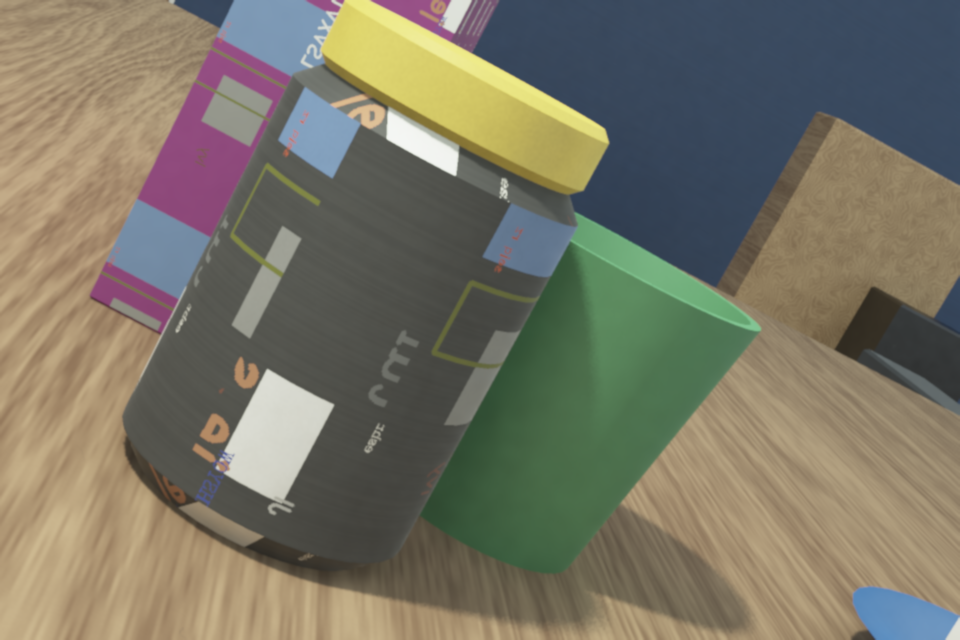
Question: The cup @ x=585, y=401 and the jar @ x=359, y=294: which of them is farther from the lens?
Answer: The cup.

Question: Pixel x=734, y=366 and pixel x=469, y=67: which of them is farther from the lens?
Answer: Pixel x=734, y=366.

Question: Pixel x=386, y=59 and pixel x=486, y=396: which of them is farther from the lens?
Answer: Pixel x=486, y=396.

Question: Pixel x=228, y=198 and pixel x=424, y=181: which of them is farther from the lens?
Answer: Pixel x=228, y=198.

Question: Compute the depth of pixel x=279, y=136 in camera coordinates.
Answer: 30.1 cm.

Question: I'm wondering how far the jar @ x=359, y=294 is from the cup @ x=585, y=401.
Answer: 9.0 cm.

